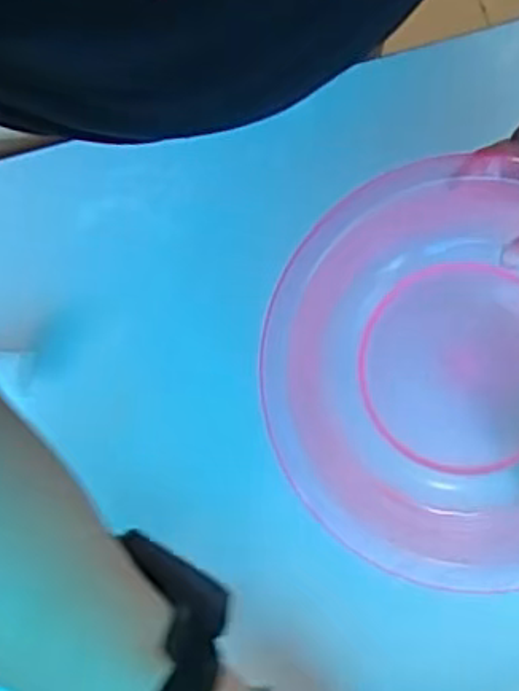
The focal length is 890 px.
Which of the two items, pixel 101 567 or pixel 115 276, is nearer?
pixel 101 567

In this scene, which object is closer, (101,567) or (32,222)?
(101,567)

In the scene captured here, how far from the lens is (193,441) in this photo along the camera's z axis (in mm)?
559

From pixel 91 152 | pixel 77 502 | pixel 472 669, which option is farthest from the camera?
pixel 91 152

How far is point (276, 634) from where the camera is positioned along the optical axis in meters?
0.53

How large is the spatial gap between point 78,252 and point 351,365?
205mm

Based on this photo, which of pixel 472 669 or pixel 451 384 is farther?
pixel 472 669

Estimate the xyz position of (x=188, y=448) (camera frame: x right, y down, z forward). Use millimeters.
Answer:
(-43, 62, 558)

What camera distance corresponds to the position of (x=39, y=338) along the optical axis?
21.76 inches

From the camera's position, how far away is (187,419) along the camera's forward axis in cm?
56.2

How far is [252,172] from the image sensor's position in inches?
23.36

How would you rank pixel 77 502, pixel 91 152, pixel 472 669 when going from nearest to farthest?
pixel 77 502
pixel 472 669
pixel 91 152

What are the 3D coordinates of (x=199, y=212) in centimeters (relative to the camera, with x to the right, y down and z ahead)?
(-4.0, -8.9, 59.1)

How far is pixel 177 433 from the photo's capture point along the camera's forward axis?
1.837ft

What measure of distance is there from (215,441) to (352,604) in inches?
5.01

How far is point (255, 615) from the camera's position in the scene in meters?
0.54

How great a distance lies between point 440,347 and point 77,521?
0.21 metres

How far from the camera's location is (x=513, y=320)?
1.547 ft

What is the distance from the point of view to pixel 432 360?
0.48 meters

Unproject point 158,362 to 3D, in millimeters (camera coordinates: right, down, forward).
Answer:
(-63, 10, 569)

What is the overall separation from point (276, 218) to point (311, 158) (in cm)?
4.8

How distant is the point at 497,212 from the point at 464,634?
0.26 m

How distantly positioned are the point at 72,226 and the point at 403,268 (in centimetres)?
22.6
